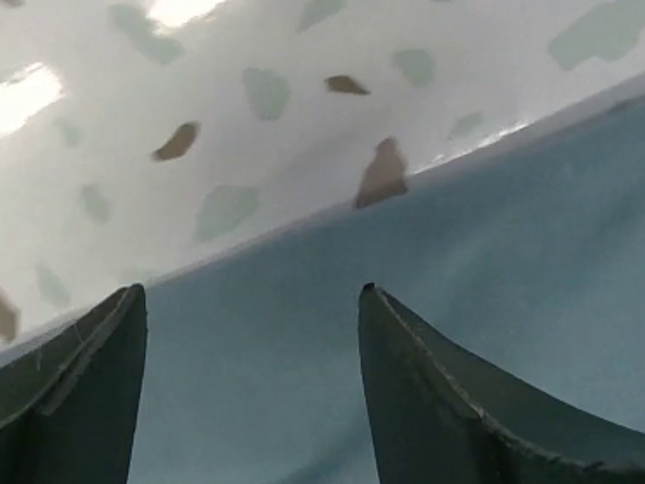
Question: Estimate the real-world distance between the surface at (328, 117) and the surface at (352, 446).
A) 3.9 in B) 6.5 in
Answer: A

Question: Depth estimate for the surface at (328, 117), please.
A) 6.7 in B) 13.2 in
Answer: A

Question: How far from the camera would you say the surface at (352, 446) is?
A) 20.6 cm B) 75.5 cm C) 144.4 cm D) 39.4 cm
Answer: A

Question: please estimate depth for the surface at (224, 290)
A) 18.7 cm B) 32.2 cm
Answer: A

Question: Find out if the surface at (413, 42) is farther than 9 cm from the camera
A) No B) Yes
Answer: B

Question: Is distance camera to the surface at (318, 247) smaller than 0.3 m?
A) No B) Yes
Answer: B

